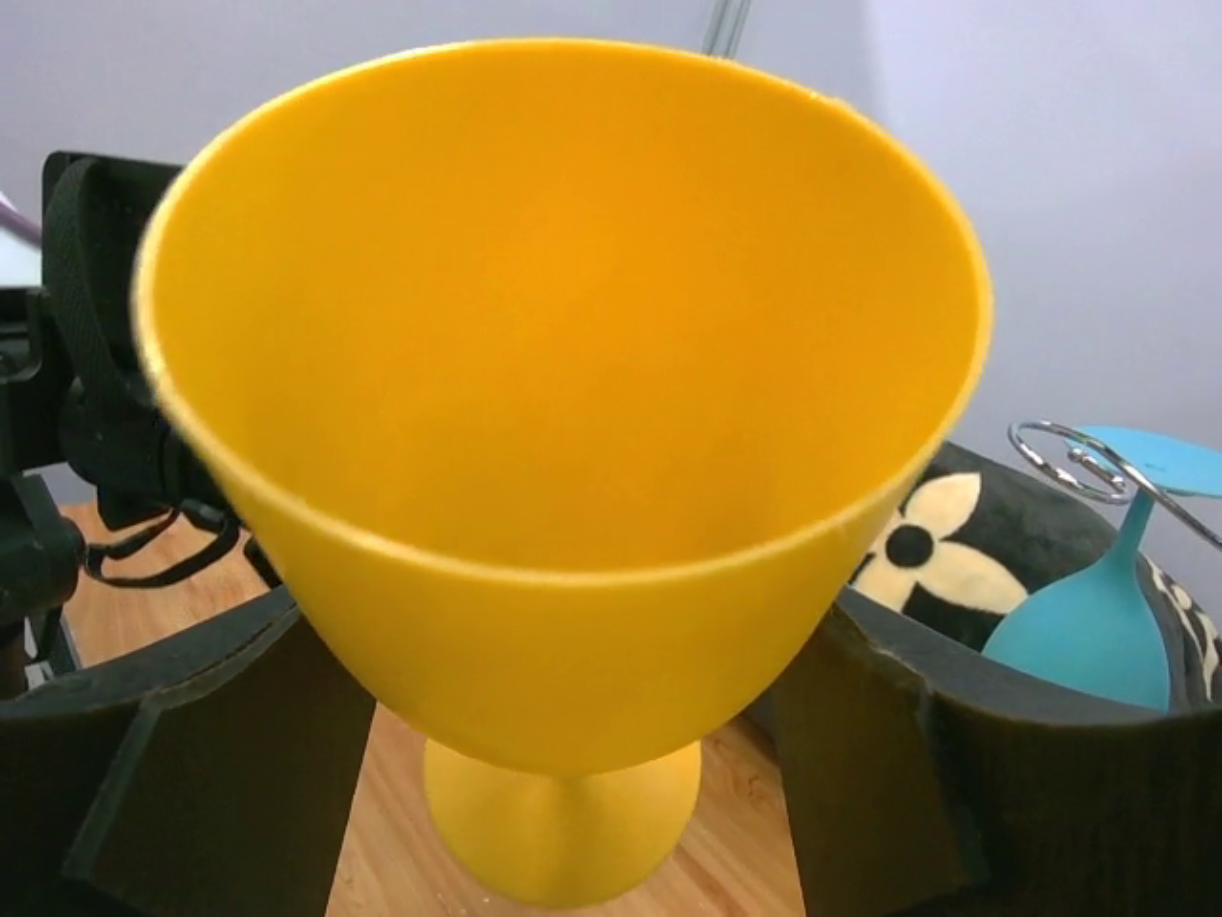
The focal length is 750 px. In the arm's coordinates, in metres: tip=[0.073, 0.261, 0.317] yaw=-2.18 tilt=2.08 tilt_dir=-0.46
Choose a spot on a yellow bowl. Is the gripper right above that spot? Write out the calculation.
Yellow bowl: at (566, 352)
Spot straight below the gripper: (573, 551)
Offset right in the image ≈ -0.012 m
Offset up in the image ≈ -0.004 m
Image right, in the arm's axes = (cos(yaw), sin(yaw)) = (cos(-2.18), sin(-2.18)) = (-0.572, -0.820)
Image up, in the arm's axes = (-sin(yaw), cos(yaw)) = (0.820, -0.572)
Move = offset right · image right + offset up · image up = -0.012 · (-0.572, -0.820) + (-0.004) · (0.820, -0.572) = (0.004, 0.012) m
Goal = tip + move = (0.073, 0.261) + (0.004, 0.012) = (0.077, 0.273) m
Distance to move = √(0.004² + 0.012²) = 0.013 m
Lined up (within 0.02 m)? 0.013 < 0.02, so yes
